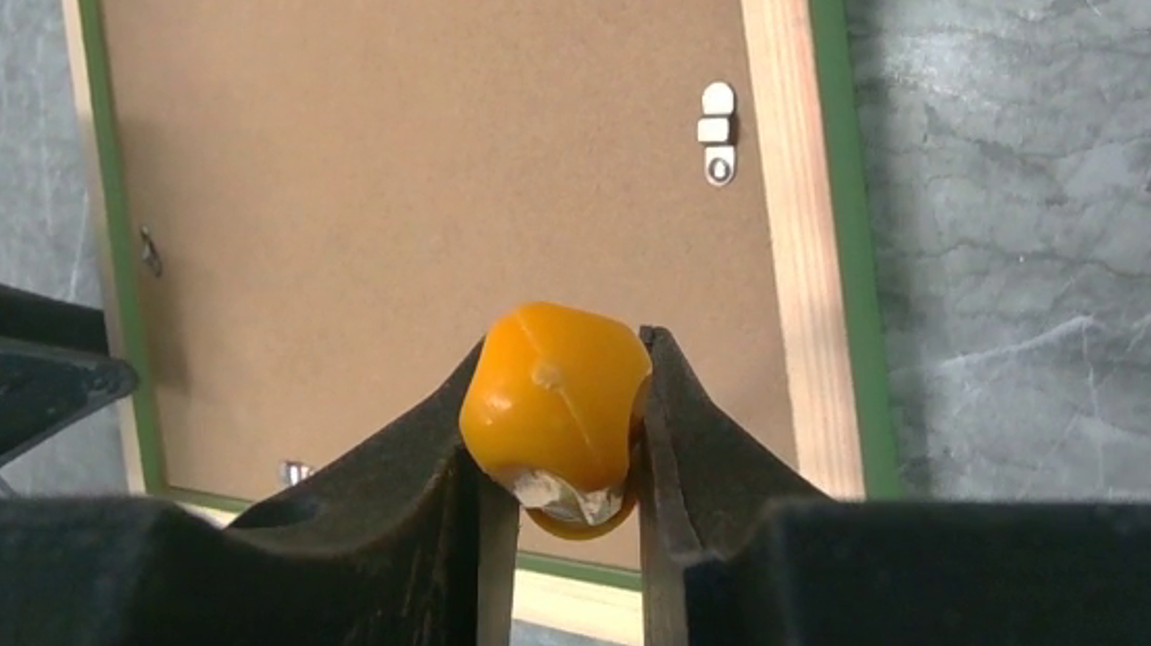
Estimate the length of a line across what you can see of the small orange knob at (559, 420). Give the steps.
Actual size ≈ 1.9 cm
Opposite edges: (463, 406), (634, 431)
Apparent size = √((634 − 463)² + (431 − 406)²) = 173 px
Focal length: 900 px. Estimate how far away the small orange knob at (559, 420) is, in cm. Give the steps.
Depth = focal length × actual size / apparent size = 900 × 1.9 / 173 = 9.9 cm
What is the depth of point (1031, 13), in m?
0.176
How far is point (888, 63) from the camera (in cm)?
19.4
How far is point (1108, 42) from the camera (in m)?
0.168
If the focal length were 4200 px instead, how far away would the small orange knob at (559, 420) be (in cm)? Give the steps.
Depth = focal length × actual size / apparent size = 4200 × 1.9 / 173 = 46.1 cm
